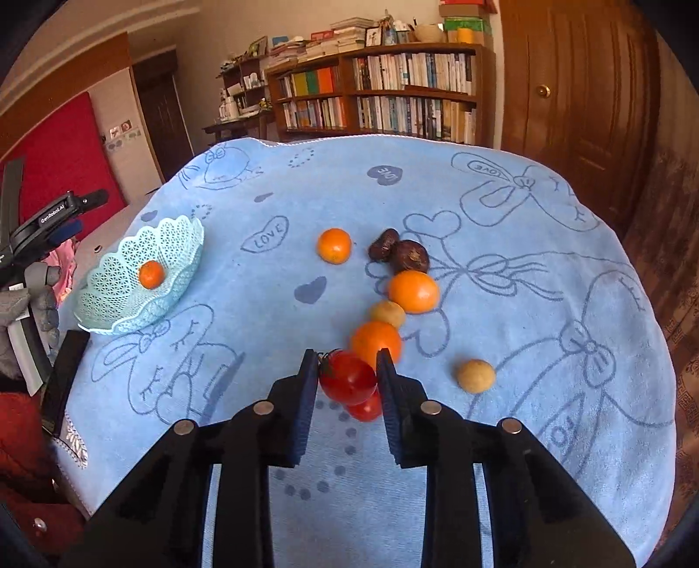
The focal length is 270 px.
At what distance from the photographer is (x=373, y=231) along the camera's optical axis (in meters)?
0.33

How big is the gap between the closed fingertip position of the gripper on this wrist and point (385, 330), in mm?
66

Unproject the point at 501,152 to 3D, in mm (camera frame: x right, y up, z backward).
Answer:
(328, 288, -451)

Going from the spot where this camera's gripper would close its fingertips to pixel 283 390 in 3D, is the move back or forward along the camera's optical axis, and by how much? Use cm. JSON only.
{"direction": "back", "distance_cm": 4.5}

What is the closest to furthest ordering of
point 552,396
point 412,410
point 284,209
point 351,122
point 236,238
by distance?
1. point 412,410
2. point 552,396
3. point 236,238
4. point 284,209
5. point 351,122

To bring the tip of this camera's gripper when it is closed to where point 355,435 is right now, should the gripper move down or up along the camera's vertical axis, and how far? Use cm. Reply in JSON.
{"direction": "down", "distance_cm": 6.6}

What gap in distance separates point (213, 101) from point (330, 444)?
4.37 meters

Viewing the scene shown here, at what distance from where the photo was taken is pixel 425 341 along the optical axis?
0.21 metres

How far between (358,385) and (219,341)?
0.591ft

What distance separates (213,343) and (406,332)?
0.18m

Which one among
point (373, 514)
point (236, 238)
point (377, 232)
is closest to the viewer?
point (373, 514)

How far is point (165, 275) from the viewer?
0.32m

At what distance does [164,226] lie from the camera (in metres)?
0.34

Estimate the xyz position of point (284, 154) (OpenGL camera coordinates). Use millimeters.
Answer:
(-146, 310, -557)

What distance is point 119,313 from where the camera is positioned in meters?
0.27

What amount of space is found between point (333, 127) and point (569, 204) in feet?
5.50

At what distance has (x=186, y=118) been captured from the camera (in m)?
3.87

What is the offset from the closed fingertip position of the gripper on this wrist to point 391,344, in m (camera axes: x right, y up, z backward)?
(0.030, -0.004, -0.056)

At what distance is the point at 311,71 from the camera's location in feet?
4.65

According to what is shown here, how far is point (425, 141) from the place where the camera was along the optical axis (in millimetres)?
495

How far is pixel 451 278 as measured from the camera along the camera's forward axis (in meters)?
0.26

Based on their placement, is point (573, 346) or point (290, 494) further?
point (573, 346)

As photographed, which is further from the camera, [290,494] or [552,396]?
[552,396]

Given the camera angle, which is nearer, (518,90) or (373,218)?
(373,218)

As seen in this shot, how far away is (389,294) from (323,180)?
11.65 inches

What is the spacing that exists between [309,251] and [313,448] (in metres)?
0.22

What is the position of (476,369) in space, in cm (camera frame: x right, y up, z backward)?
(9.2, -5.8, -16.9)
